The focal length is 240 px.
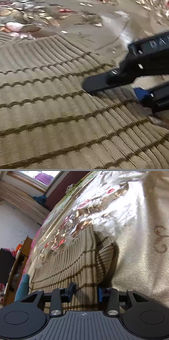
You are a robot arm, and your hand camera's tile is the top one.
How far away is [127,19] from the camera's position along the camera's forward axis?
0.51 metres

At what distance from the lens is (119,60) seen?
0.36 m

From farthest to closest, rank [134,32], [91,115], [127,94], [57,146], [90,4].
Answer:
[90,4] > [134,32] > [127,94] > [91,115] > [57,146]

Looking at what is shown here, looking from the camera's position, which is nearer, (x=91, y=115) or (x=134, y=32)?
(x=91, y=115)

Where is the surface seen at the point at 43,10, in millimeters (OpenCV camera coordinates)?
(-77, -155, 476)

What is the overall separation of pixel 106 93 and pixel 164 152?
0.268ft

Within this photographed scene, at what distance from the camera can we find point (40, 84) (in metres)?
0.23

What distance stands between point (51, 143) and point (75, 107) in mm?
46

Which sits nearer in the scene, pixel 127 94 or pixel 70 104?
pixel 70 104

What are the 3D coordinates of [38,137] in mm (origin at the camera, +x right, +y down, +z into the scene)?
(-35, 40, 174)

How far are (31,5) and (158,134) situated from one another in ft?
1.32

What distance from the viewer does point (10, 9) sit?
43.7cm

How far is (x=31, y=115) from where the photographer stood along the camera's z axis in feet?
0.62

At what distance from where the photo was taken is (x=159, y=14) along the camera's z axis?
0.70m

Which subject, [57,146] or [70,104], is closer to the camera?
[57,146]

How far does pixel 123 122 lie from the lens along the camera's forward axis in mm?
202

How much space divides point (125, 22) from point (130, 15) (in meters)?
0.12

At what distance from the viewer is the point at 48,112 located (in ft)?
0.65

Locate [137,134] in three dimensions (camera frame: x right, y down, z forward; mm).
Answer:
(45, 40, 192)

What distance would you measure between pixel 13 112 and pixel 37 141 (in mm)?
36

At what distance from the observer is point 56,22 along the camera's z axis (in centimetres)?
43.3

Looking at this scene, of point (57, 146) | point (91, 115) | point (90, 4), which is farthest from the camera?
point (90, 4)

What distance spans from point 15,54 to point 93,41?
15.7 cm
